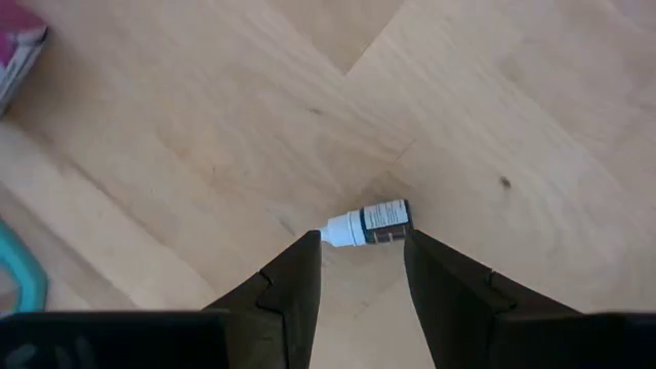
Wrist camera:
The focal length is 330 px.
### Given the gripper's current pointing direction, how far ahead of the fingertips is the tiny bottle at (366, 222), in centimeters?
Approx. 4.2 centimeters.

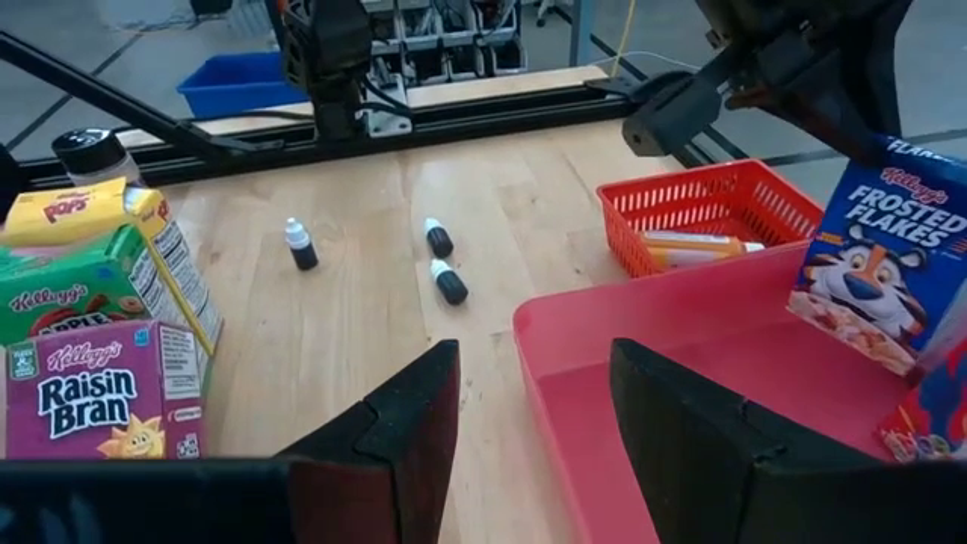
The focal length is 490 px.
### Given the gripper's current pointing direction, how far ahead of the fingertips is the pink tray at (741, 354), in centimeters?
Approx. 20.2 centimeters.

